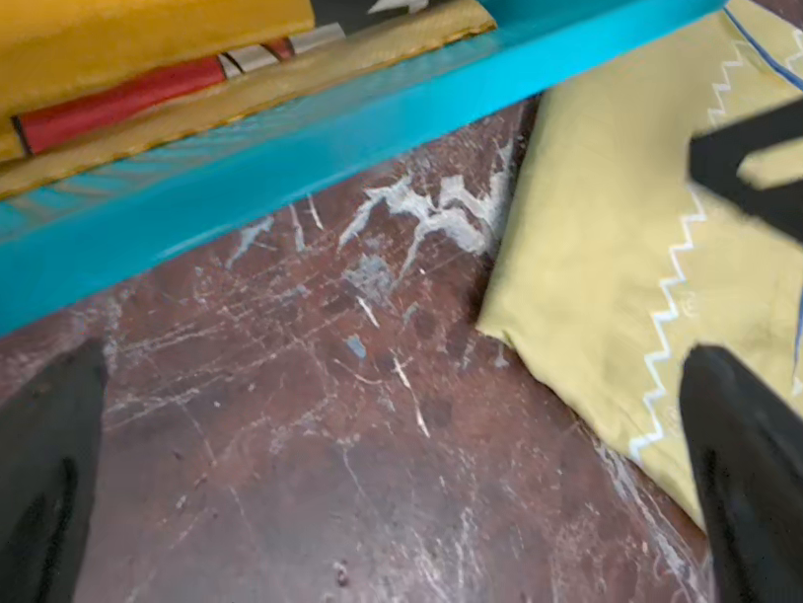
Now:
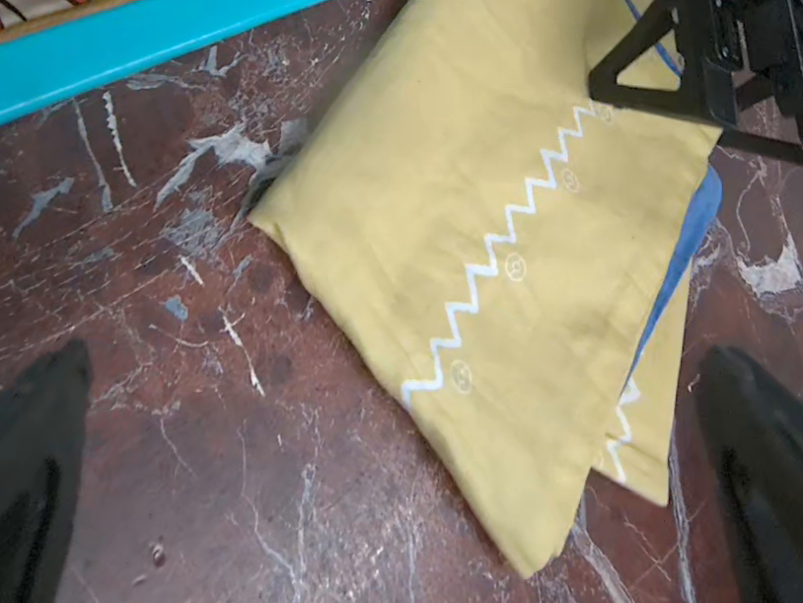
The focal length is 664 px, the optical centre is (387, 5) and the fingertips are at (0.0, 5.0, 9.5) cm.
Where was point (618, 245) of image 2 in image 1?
[756, 301]
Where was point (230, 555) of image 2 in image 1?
[401, 585]
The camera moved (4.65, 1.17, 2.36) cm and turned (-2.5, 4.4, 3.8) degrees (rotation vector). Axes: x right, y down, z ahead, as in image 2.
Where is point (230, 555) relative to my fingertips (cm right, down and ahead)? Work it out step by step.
Same point in image 1: (401, 585)
Lens distortion: small
Without the rotation = (401, 585) rotated by (2.5, -4.4, -3.8) degrees = (387, 535)
Shift in x = 387 - 230 = 157 px
Pixels from centre = 387 - 387 = 0 px
Depth = (focal length * move right - pixels from centre * move ahead) / shift = (664 * 4.65 - 0 * 2.36) / 157 = (3087.6 - 0) / 157 = 3087.6 / 157 = 19.7 cm
Right of the camera: about -4.7 cm
Down from the camera: about 15.3 cm
Offset = (right, down, depth) - fingertips = (-4.7, 15.3, 19.7) - (0.0, 5.0, 9.5) = (-4.7, 10.3, 10.2) cm
Between the fingers? no
